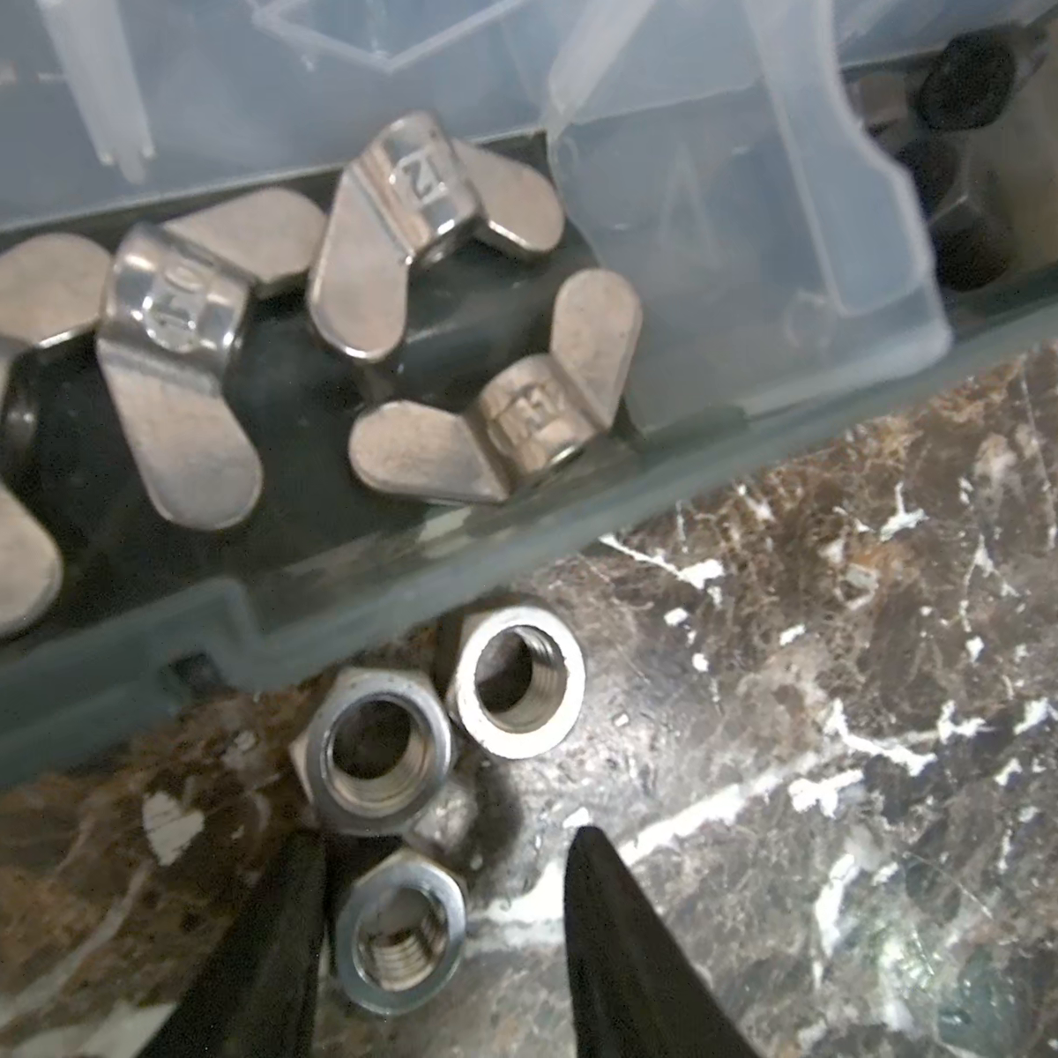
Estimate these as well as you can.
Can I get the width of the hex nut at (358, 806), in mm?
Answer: 25 mm
